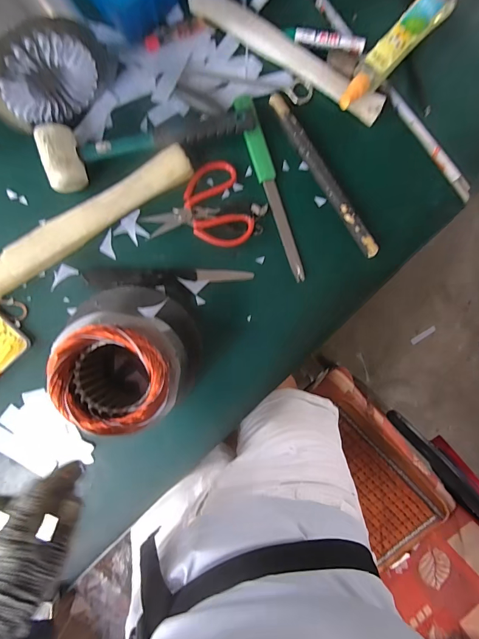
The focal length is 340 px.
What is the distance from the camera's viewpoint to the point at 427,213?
20.79 inches

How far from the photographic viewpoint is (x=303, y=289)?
540 millimetres

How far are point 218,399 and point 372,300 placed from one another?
944mm

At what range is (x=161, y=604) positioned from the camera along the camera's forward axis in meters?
0.312

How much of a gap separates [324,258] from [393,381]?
0.953 metres

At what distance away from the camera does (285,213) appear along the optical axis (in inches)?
20.99

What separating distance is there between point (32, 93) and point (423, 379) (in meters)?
1.347

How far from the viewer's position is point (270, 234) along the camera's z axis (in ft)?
1.756

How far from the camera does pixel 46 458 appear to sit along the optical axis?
528 millimetres

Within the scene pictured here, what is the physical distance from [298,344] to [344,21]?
47.4 centimetres

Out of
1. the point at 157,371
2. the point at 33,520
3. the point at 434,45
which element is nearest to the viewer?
the point at 33,520

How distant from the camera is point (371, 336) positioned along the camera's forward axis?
129.6 cm

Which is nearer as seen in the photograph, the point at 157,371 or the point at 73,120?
the point at 157,371

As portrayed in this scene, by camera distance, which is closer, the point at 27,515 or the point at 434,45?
the point at 27,515

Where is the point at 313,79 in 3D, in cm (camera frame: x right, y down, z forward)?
(11.2, -34.4, 52.9)

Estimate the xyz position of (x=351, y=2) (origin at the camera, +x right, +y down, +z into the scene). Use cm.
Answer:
(16.7, -45.3, 53.1)

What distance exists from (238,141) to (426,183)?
0.966 ft

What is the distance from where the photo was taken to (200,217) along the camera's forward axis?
1.738ft

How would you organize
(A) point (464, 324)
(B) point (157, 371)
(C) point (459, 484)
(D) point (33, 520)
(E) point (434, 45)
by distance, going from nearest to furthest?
(D) point (33, 520) → (B) point (157, 371) → (E) point (434, 45) → (C) point (459, 484) → (A) point (464, 324)

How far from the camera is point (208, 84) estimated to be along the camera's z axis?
20.94 inches

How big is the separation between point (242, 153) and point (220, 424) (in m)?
0.413

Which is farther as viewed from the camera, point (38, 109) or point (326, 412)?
point (326, 412)

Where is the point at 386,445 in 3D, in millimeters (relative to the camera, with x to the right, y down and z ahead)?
(333, 285, 721)
